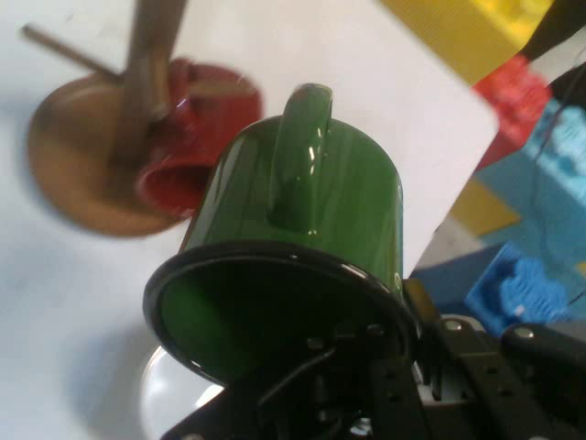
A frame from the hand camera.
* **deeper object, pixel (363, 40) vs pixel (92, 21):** pixel (363, 40)
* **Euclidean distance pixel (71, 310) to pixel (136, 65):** 21.0 cm
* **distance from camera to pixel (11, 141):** 44.9 cm
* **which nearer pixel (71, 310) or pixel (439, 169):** pixel (71, 310)
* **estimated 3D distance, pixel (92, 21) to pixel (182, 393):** 33.8 cm
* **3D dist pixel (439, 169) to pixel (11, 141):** 42.0 cm
